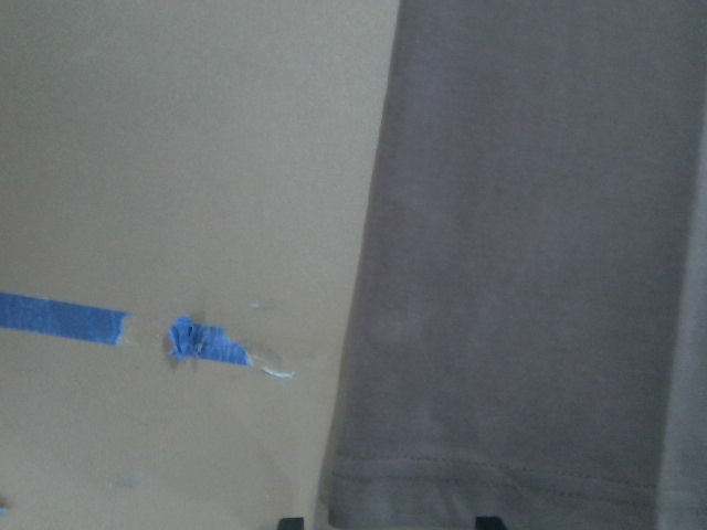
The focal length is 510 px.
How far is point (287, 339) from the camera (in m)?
0.158
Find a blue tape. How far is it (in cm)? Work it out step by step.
Position in the image: (40, 315)
Opposite edges: (59, 336), (64, 302)
Span in the image = √((64 - 59)² + (336 - 302)²) = 34 px
Physical span ≈ 1.0 cm
Depth = focal length · physical span / span in the image = 510 · 1.0 / 34 = 15.0 cm
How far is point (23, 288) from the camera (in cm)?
15.1
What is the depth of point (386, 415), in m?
0.160
